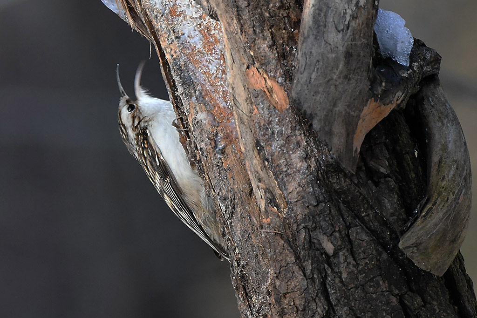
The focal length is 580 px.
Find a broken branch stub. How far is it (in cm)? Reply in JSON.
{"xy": [442, 185], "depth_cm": 34.7}
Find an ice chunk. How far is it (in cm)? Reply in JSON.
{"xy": [393, 37], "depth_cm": 35.2}
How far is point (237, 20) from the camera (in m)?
0.349
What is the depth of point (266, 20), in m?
0.349
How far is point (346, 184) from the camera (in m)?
0.345
